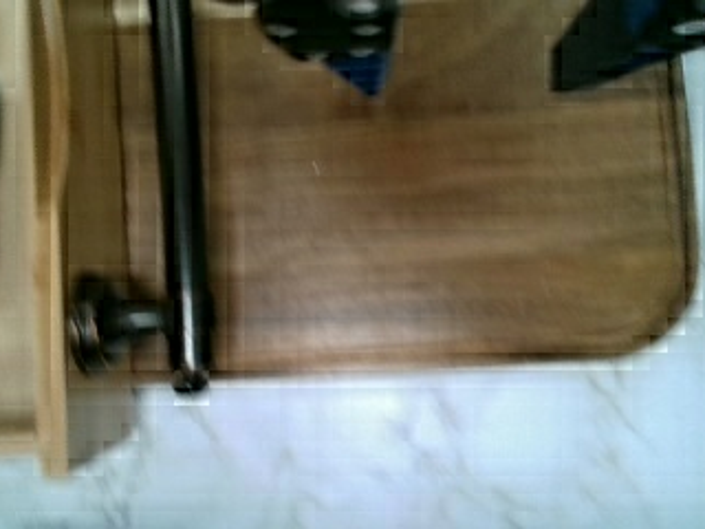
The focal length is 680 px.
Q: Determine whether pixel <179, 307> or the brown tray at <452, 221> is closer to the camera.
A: Pixel <179, 307>.
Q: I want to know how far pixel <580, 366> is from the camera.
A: Approximately 393 mm.
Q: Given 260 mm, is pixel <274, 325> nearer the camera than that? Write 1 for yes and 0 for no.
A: 0
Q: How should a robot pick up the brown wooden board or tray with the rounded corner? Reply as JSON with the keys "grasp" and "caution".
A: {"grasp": "close the fingers around the dark bar attached to it", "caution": "lift slowly and keep it level"}
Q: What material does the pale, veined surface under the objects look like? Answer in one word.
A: Marble
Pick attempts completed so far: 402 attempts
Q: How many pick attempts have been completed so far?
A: 402 attempts
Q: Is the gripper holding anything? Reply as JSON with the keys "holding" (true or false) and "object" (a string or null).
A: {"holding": false, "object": null}
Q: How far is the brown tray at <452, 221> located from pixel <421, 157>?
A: Approximately 41 mm.
